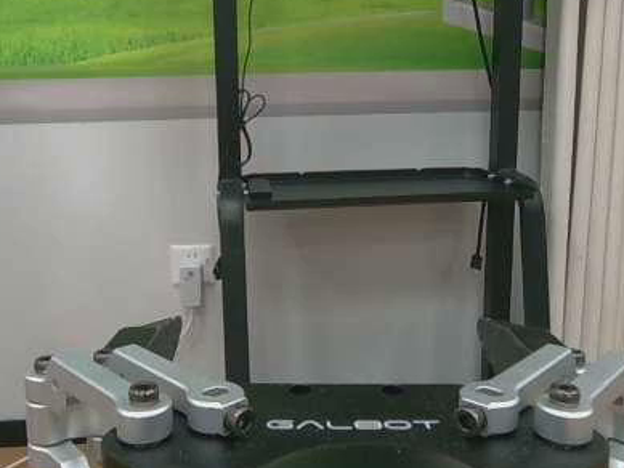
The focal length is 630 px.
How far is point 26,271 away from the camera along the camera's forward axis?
127.9 cm

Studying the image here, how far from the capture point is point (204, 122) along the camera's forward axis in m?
1.237

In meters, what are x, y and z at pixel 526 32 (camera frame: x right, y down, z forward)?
(0.434, -0.408, 1.246)

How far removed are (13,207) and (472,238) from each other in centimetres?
94.8

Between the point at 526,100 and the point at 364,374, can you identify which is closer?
the point at 526,100

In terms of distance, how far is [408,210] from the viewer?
132.5 centimetres

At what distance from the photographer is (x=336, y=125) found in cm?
126.5

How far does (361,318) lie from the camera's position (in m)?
1.377

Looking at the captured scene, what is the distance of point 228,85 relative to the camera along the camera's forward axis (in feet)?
3.561

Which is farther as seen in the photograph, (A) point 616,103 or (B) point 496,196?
(A) point 616,103

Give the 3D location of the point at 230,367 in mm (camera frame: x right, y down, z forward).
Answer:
(-134, 218, 1047)

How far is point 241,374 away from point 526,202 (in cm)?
56.6

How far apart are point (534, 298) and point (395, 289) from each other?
33.6cm

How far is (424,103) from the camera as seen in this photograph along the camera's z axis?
127.0 cm

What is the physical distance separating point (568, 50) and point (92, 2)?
89.6 centimetres

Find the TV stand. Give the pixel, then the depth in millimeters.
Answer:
[364,183], 1114 millimeters

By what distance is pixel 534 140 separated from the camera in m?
1.304

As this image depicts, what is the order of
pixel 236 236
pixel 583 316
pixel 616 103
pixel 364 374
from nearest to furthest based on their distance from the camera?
1. pixel 236 236
2. pixel 616 103
3. pixel 583 316
4. pixel 364 374
